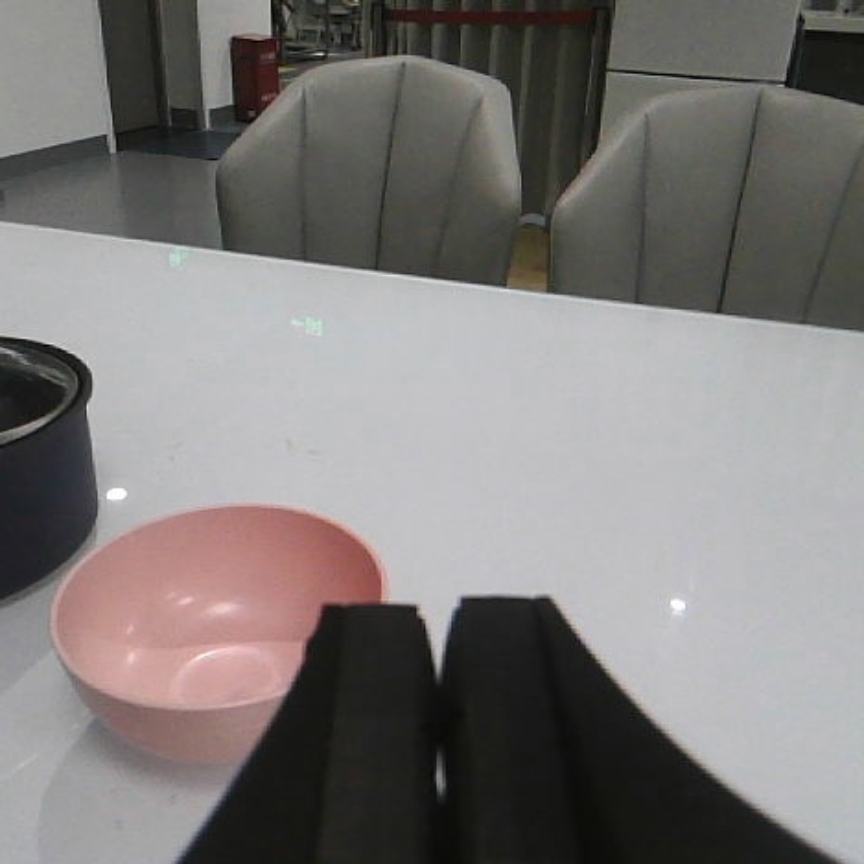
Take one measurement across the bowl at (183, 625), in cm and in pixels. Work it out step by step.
Real size: about 12.9 cm
Edge pixels: (104, 725), (291, 509)
Apparent size = sqrt((291 - 104)^2 + (725 - 509)^2) = 286 px
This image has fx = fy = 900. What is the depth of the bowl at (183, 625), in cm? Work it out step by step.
Distance = focal length * real size / apparent size = 900 * 12.9 / 286 = 40.6 cm
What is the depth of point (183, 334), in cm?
78.5
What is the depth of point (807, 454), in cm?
62.6
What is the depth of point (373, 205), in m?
1.431
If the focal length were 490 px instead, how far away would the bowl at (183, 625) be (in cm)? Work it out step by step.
Distance = focal length * real size / apparent size = 490 * 12.9 / 286 = 22.1 cm
